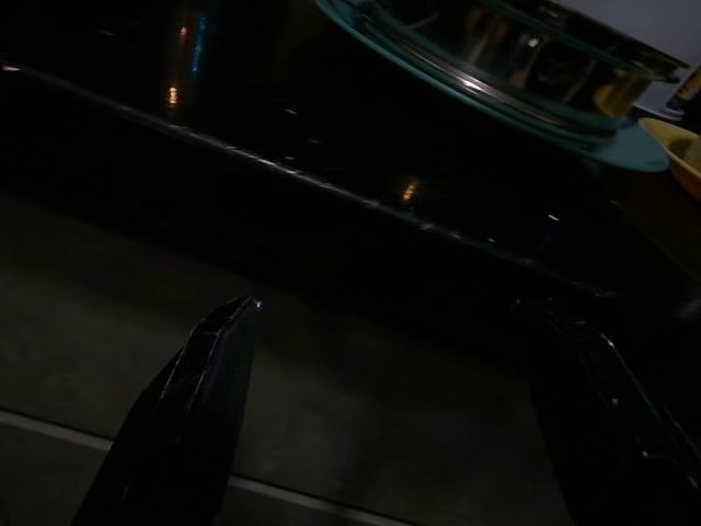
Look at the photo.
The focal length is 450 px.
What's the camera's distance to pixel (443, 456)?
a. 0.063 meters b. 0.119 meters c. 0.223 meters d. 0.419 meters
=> c. 0.223 meters
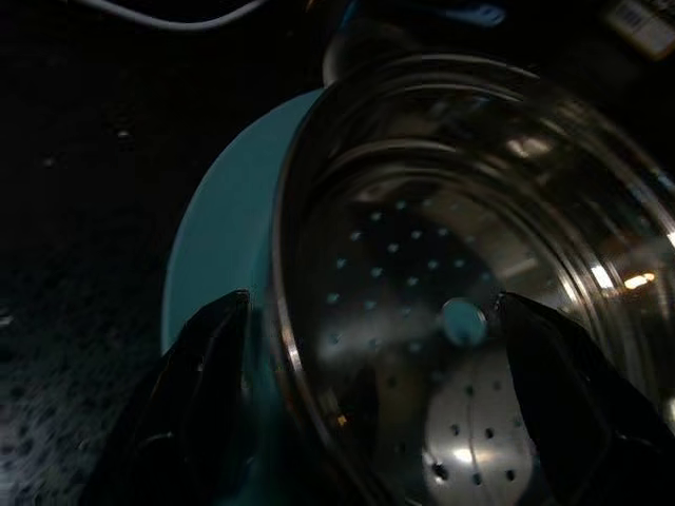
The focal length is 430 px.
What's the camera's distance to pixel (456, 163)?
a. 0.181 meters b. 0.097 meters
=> a. 0.181 meters
